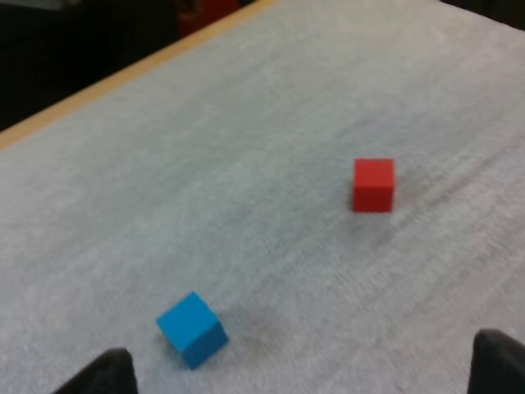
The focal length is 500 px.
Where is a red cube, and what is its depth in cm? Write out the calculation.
Pixel: (374, 176)
Endpoints: (372, 212), (375, 159)
Span in pixels = sqrt((375 - 372)^2 + (212 - 159)^2) = 53 px
True span: about 4.9 cm
Depth = focal length * true span / span in pixels = 500 * 4.9 / 53 = 46.2 cm
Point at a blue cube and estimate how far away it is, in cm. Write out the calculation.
Pixel: (190, 326)
Endpoints: (175, 306), (212, 354)
Span in pixels = sqrt((212 - 175)^2 + (354 - 306)^2) = 61 px
True span: about 4.5 cm
Depth = focal length * true span / span in pixels = 500 * 4.5 / 61 = 36.9 cm
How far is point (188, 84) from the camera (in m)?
0.63
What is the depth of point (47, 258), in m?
0.45
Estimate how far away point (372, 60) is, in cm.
60.9
